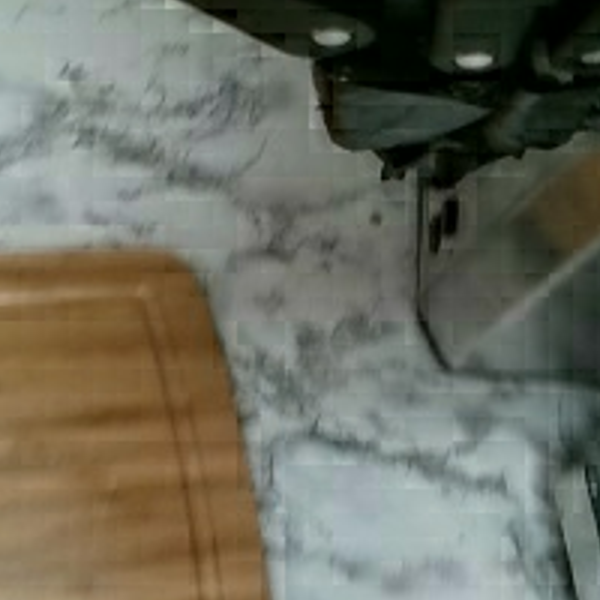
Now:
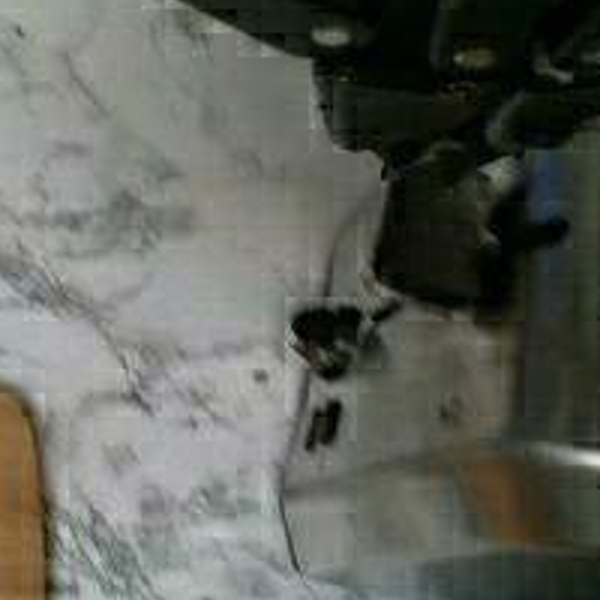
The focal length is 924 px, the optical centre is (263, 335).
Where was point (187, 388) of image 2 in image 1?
[315, 237]
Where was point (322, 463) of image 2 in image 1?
[450, 250]
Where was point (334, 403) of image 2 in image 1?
[451, 202]
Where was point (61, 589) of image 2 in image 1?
[246, 418]
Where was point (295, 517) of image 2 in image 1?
[436, 308]
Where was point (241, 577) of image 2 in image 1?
[396, 389]
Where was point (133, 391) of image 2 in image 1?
[269, 246]
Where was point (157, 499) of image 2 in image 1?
[309, 333]
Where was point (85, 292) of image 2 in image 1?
[212, 168]
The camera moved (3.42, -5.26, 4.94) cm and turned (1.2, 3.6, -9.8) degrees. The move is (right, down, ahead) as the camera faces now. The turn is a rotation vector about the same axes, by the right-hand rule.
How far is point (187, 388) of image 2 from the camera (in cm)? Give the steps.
Same point in image 1: (315, 237)
Lens distortion: small
Corrected for the turn = (315, 237) rotated by (-1.2, -3.6, 9.8) degrees = (271, 262)
Shift in y = 262 − 388 = -126 px
Pixels from centre = 262 − 335 = -73 px
Depth = (focal length × move down − pixels from centre × move ahead) / shift = (924 × (-5.26) − (-73) × 4.94) / (-126) = (-4860.24 − (-360.62)) / (-126) = -4499.62 / (-126) = 35.7 cm
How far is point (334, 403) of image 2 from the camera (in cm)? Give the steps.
Same point in image 1: (451, 202)
Lens distortion: small
Corrected for the turn = (451, 202) rotated by (-1.2, -3.6, 9.8) degrees = (409, 252)
Shift in y = 252 − 403 = -151 px
Pixels from centre = 252 − 335 = -83 px
Depth = (focal length × move down − pixels from centre × move ahead) / shift = (924 × (-5.26) − (-83) × 4.94) / (-151) = (-4860.24 − (-410.02)) / (-151) = -4450.22 / (-151) = 29.5 cm
